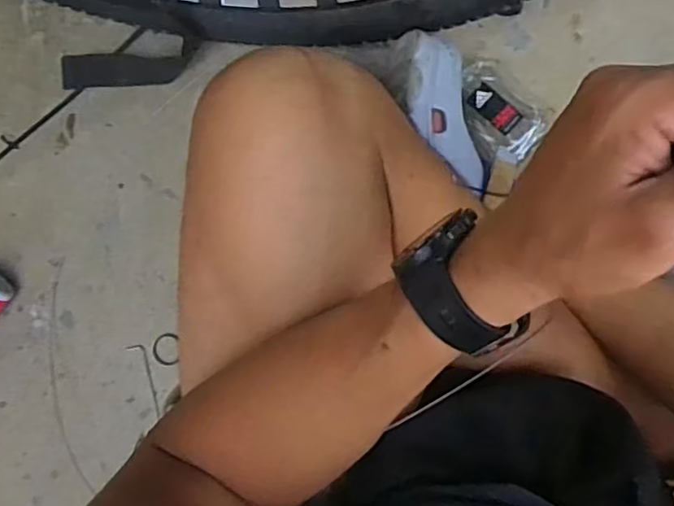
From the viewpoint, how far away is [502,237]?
28.0 centimetres

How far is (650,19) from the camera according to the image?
0.61 m

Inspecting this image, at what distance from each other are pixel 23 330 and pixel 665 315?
634 mm

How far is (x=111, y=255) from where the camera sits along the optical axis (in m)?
0.69

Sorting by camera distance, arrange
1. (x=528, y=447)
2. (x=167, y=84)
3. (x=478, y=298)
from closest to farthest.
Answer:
(x=478, y=298), (x=528, y=447), (x=167, y=84)

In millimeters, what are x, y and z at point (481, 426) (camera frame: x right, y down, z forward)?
(104, 125, 461)

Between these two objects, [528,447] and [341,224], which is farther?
[528,447]

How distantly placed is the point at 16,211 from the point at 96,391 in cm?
22.4

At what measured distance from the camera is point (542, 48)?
0.63 metres

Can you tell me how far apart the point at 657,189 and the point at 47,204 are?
0.66m

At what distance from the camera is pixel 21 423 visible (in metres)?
0.70

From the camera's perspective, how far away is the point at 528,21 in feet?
2.05

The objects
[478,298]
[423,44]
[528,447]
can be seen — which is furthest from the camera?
[423,44]

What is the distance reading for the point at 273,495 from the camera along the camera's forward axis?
365 millimetres

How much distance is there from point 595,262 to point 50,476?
63.3cm

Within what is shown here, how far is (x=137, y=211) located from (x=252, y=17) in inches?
9.29

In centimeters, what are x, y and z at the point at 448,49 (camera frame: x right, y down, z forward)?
(9.1, -16.8, 52.7)

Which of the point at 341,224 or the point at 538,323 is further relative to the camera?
the point at 538,323

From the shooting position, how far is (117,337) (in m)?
0.69

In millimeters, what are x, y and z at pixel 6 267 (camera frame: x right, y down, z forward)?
(-374, 16, 706)

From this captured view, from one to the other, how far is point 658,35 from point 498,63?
147 millimetres

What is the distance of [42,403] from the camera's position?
69.1cm

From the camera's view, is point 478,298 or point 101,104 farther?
point 101,104
